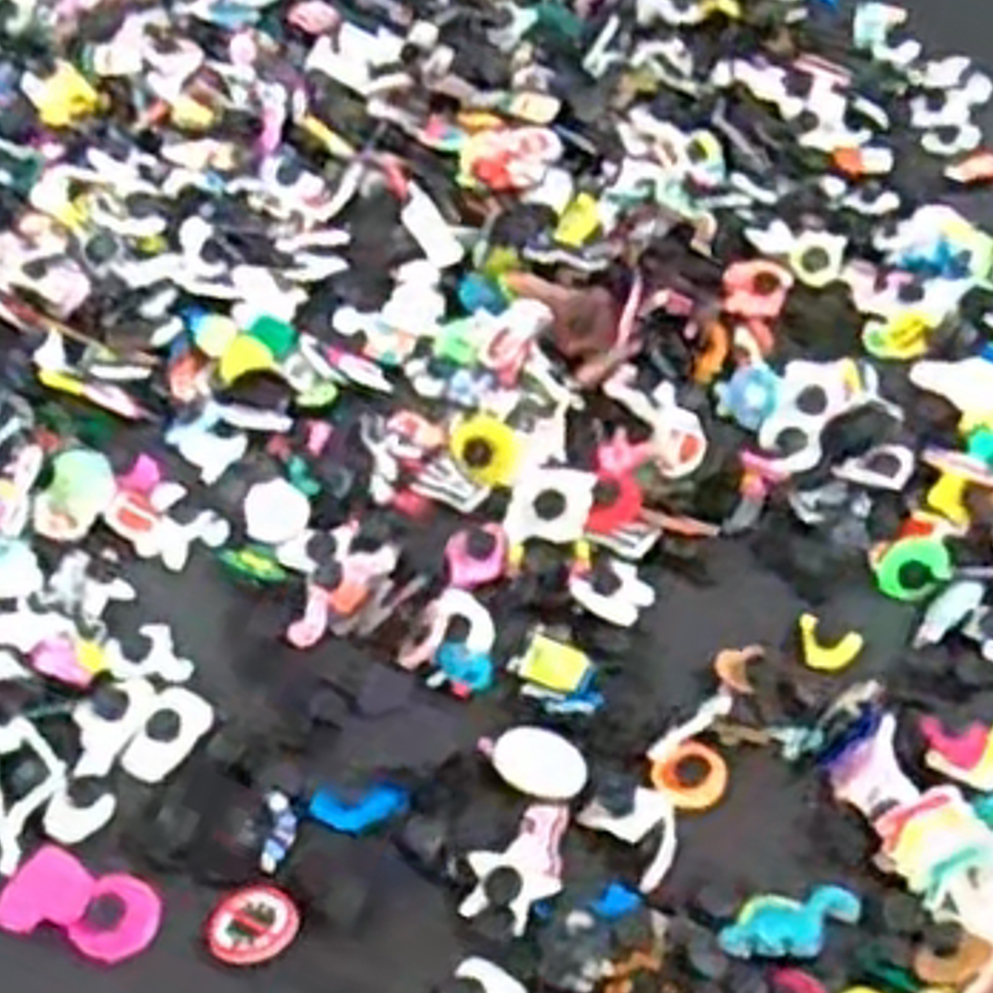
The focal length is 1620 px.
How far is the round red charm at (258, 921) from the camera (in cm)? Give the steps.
Edge pixels: (204, 925), (300, 925)
Real span ≈ 2.8 cm
Span in the image = 300 − 204 = 96 px
Depth = focal length × real span / span in the image = 1620 × 2.8 / 96 = 47.2 cm
